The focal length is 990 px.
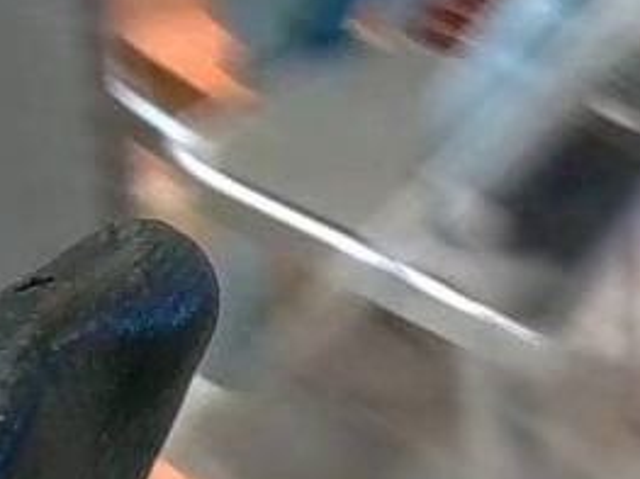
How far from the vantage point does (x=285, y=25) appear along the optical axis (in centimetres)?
99.5

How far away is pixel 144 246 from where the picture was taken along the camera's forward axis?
0.321 feet

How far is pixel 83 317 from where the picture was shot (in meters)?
0.080

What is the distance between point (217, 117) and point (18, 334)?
33.46 inches

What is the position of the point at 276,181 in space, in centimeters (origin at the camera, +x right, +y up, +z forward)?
(-3.7, 5.0, 84.2)

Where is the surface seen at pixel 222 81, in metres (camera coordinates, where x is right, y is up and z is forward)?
(-0.107, 0.175, 1.099)

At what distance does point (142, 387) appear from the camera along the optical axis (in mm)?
91

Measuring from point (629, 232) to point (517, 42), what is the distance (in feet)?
0.726

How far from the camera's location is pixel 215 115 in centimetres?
91.7

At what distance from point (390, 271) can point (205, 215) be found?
0.186 metres

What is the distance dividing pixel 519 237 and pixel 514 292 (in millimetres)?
67

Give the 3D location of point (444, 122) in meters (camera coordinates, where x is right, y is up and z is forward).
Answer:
(0.102, 0.096, 0.803)

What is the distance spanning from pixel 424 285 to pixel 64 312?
2.289 ft

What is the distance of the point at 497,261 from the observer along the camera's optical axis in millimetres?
797

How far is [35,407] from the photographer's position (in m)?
0.070

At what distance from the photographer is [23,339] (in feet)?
0.244

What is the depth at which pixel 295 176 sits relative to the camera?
84.9cm
